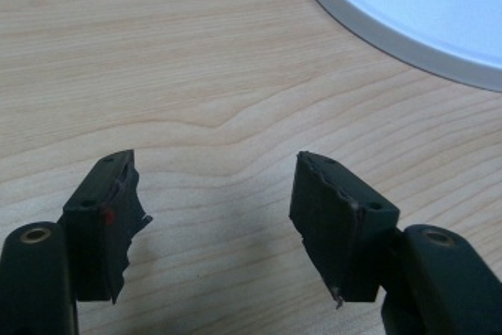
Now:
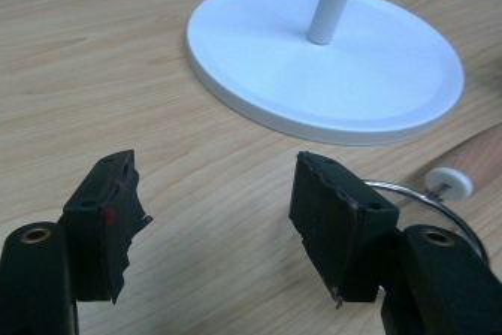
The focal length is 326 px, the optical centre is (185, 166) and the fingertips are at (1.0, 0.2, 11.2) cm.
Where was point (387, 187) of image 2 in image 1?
out of view
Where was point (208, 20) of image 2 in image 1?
out of view
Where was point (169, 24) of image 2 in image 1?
out of view
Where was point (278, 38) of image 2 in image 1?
out of view
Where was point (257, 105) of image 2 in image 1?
[407, 35]
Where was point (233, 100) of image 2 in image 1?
[369, 28]
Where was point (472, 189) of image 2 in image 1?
out of view
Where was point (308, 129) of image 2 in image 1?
[464, 67]
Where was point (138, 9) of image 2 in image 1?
out of view
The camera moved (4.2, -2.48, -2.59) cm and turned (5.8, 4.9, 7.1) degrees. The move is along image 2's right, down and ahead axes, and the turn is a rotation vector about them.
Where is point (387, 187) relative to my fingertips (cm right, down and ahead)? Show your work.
Same point in image 1: out of view, so can't triangulate
Estimated depth ~ 16.4 cm
Right of the camera = (x - centre x) * depth / focal length = (387 - 185) * 16.4 / 326 = 10.2 cm
Down from the camera = (y - centre y) * depth / focal length = (187 - 166) * 16.4 / 326 = 1.1 cm
From the fingertips = (right, down, depth) - fingertips = (10.2, 1.1, 16.4) - (1.0, 0.2, 11.2) = (9.2, 0.9, 5.2) cm
Between the fingers? no
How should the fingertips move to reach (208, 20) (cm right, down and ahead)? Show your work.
Same point in image 1: out of view, so can't triangulate
Estimated depth ~ 27.1 cm
Right of the camera = (x - centre x) * depth / focal length = (208 - 185) * 27.1 / 326 = 1.9 cm
Down from the camera = (y - centre y) * depth / focal length = (20 - 166) * 27.1 / 326 = -12.1 cm
From the fingertips = (right, down, depth) - fingertips = (1.9, -12.1, 27.1) - (1.0, 0.2, 11.2) = (0.9, -12.3, 15.9) cm
Between the fingers? no
